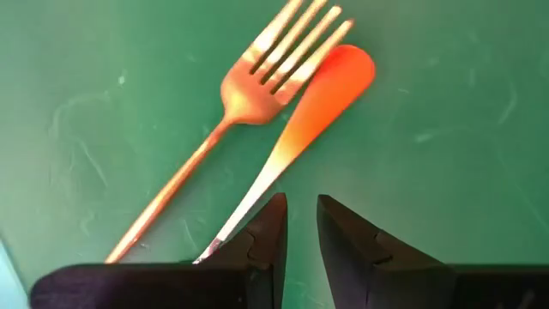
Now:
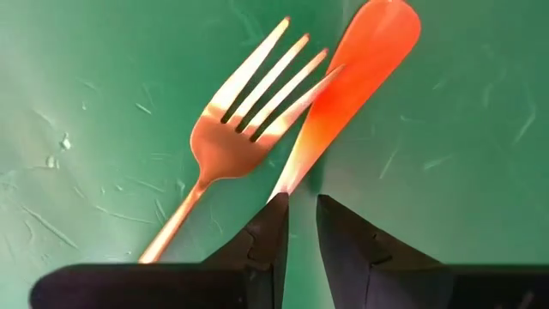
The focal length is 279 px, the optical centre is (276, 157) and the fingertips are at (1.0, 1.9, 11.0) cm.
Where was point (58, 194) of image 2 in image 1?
[104, 126]
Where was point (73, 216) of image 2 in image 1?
[110, 150]
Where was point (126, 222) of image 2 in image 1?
[151, 161]
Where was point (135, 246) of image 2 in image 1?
[152, 187]
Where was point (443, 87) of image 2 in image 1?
[436, 64]
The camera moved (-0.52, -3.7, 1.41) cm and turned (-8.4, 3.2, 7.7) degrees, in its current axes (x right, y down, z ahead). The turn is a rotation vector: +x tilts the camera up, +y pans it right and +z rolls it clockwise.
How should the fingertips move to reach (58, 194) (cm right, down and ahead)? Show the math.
Same point in image 1: (104, 126)
Lens distortion: small
With the camera's turn undone = (104, 126) rotated by (8.4, -3.2, -7.7) degrees = (72, 108)
Parallax in y = 108 − 194 = -86 px
Pixels from centre = 108 − 157 = -49 px
Depth = (focal length × move down − pixels from centre × move ahead) / parallax = (279 × (-3.7) − (-49) × 1.41) / (-86) = (-1032.3 − (-69.09)) / (-86) = -963.21 / (-86) = 11.2 cm
Right of the camera = (x − centre x) × depth / focal length = (58 − 276) × 11.2 / 279 = -8.8 cm
Down from the camera = (y − centre y) × depth / focal length = (194 − 157) × 11.2 / 279 = 1.5 cm
From the fingertips = (right, down, depth) − fingertips = (-8.8, 1.5, 11.2) − (1.0, 1.9, 11.0) = (-9.8, -0.4, 0.2) cm
Between the fingers? no
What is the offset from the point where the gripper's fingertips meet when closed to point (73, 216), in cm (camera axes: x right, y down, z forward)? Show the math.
Same point in image 1: (110, 150)
Lens distortion: small
With the camera's turn undone = (110, 150) rotated by (8.4, -3.2, -7.7) degrees = (84, 132)
Parallax in y = 132 − 216 = -84 px
Pixels from centre = 132 − 157 = -25 px
Depth = (focal length × move down − pixels from centre × move ahead) / parallax = (279 × (-3.7) − (-25) × 1.41) / (-84) = (-1032.3 − (-35.25)) / (-84) = -997.05 / (-84) = 11.9 cm
Right of the camera = (x − centre x) × depth / focal length = (73 − 276) × 11.9 / 279 = -8.7 cm
Down from the camera = (y − centre y) × depth / focal length = (216 − 157) × 11.9 / 279 = 2.5 cm
From the fingertips = (right, down, depth) − fingertips = (-8.7, 2.5, 11.9) − (1.0, 1.9, 11.0) = (-9.7, 0.6, 0.9) cm
Between the fingers? no
